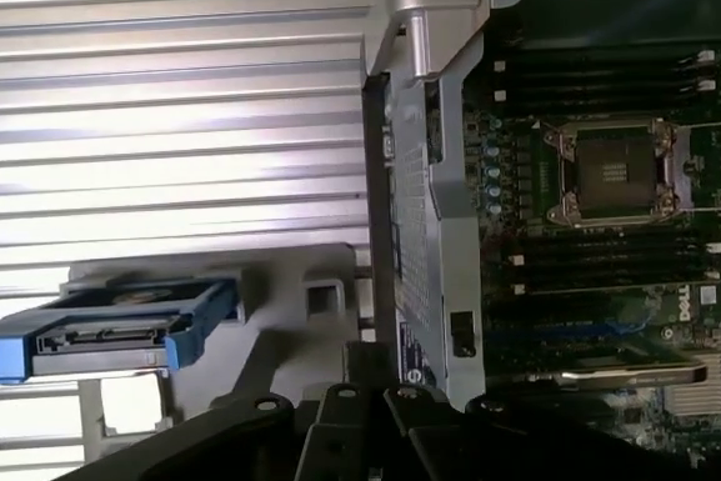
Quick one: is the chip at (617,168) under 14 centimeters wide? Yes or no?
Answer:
Yes.
